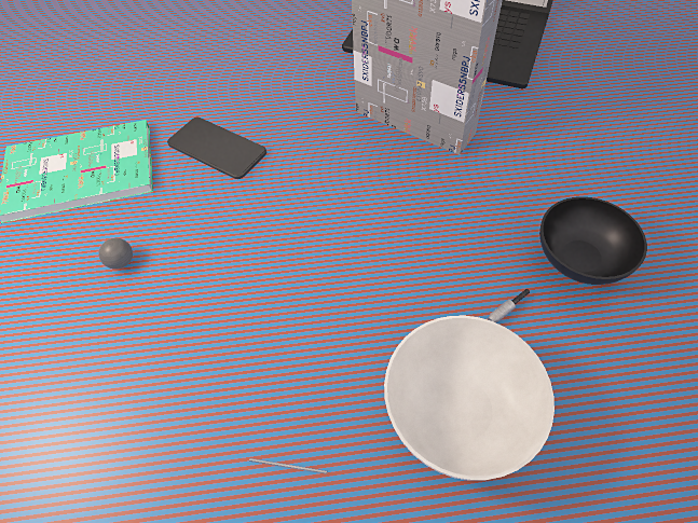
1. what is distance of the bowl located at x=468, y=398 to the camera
about 58.5 cm
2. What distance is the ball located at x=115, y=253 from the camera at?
about 67.5 cm
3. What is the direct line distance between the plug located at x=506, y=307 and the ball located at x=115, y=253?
about 48.1 cm
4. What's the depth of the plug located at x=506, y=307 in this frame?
about 63.4 cm
